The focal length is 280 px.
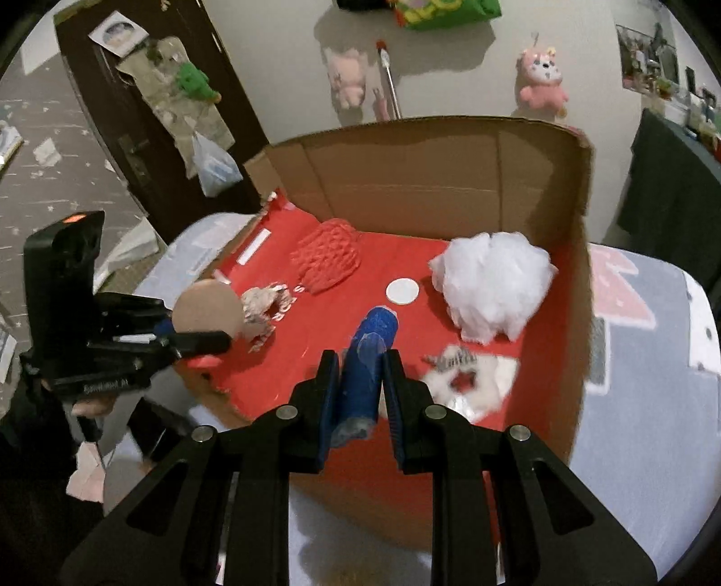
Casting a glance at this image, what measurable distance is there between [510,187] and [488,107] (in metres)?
0.903

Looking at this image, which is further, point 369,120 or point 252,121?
point 252,121

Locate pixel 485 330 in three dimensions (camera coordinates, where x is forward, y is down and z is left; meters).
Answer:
(0.189, 0.031, -0.094)

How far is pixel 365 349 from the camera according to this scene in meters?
0.117

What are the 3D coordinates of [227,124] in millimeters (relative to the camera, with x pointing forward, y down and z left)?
(1158, -852, 684)

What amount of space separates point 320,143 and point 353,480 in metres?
0.315

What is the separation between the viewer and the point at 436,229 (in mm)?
288

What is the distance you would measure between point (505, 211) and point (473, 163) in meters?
0.054

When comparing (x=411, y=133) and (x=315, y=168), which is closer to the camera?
(x=411, y=133)

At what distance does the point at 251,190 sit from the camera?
1406 mm

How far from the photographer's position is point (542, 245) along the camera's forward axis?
0.738 ft

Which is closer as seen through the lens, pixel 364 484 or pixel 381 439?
pixel 364 484

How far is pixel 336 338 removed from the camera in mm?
252

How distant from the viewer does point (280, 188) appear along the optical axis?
352 mm

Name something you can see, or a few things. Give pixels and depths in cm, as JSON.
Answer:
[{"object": "blue rolled cloth", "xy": [367, 356], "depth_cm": 11.4}]

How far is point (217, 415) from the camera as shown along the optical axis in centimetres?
18.7

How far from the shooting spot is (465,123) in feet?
0.604

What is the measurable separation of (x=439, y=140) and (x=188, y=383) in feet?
1.041
